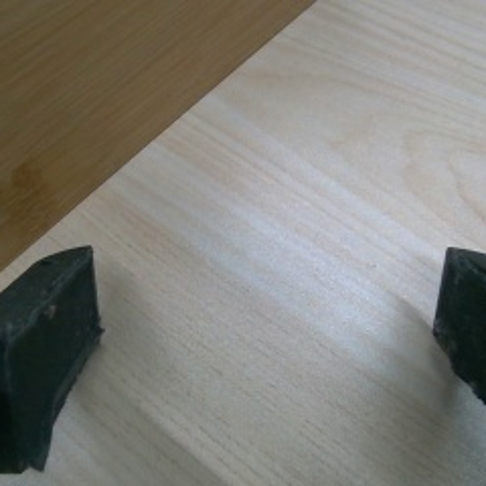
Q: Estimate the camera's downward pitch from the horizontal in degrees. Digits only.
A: 61
